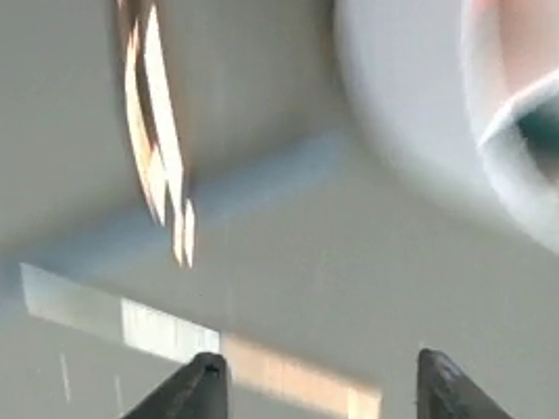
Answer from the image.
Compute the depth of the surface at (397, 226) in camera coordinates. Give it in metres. roughly 0.327 m
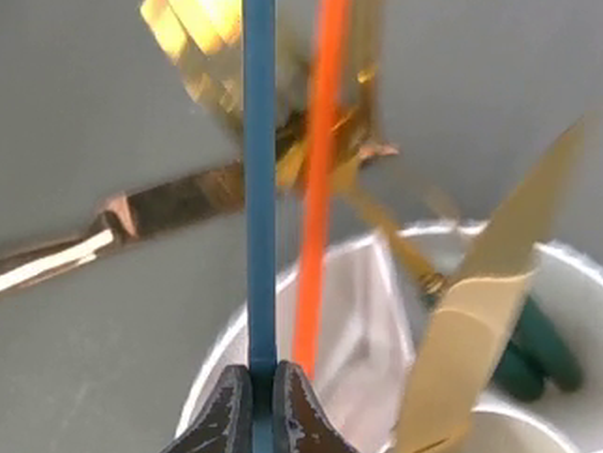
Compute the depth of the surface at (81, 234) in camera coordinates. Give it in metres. roughly 0.277 m
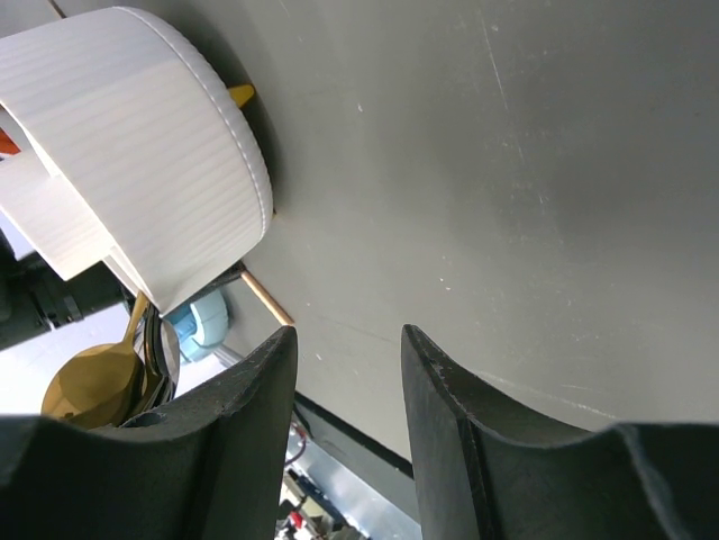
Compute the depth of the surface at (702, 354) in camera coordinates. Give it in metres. roughly 0.132 m
